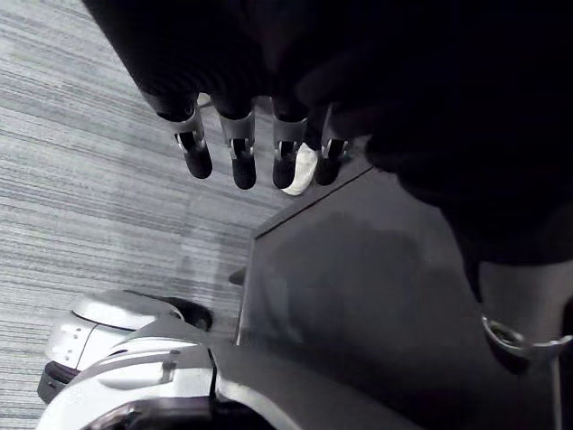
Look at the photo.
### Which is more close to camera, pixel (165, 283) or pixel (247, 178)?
pixel (247, 178)

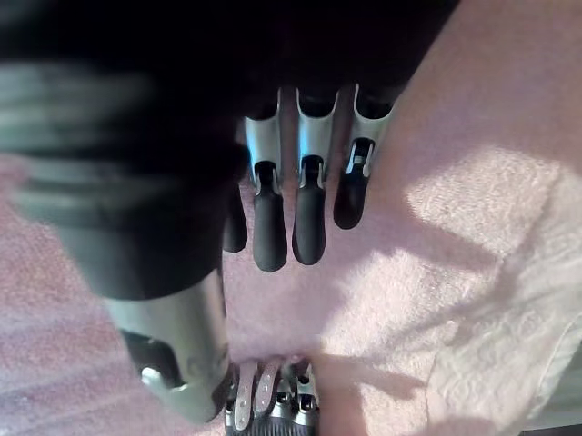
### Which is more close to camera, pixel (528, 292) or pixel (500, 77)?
pixel (500, 77)

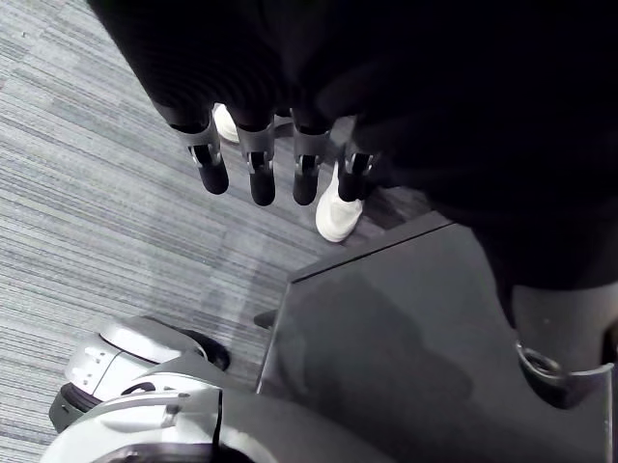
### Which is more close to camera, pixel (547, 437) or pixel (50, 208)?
pixel (547, 437)

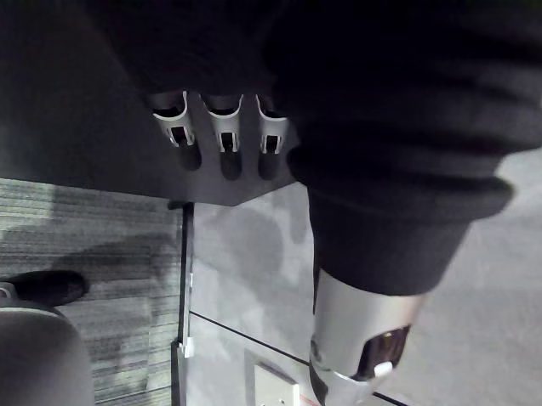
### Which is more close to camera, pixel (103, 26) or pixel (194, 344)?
pixel (103, 26)

